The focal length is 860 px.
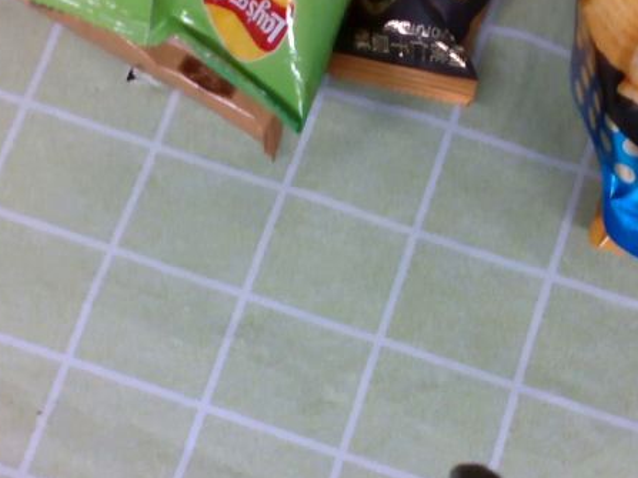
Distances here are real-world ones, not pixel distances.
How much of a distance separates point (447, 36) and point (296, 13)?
0.210ft

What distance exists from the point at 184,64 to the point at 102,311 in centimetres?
8.8

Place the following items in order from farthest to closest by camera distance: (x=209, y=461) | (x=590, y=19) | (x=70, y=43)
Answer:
(x=70, y=43)
(x=209, y=461)
(x=590, y=19)

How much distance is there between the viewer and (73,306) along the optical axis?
297mm

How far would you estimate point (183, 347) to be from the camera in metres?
0.29

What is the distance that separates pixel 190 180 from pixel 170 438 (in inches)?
3.53

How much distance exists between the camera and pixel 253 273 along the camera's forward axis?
0.30 m

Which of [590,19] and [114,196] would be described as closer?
[590,19]

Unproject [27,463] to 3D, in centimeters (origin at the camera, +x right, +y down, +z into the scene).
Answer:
(-9.6, 7.4, 28.5)

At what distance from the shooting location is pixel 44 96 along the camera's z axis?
0.32 m

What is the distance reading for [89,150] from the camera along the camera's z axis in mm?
311

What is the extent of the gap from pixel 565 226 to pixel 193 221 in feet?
0.42

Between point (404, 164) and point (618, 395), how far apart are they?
0.11 metres

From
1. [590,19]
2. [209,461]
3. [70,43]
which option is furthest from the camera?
[70,43]

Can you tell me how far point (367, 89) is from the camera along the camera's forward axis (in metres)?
0.32

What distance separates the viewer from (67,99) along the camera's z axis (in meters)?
0.32

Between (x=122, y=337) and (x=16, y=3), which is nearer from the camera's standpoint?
(x=122, y=337)

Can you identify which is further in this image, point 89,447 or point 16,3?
point 16,3

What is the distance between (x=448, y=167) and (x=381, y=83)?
0.126 feet

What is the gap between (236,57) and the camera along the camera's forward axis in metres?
0.28

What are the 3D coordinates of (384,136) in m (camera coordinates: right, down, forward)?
(0.023, -0.036, 0.310)

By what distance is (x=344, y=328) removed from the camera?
0.29 metres

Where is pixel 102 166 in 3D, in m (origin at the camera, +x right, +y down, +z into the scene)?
(-0.076, -0.025, 0.310)
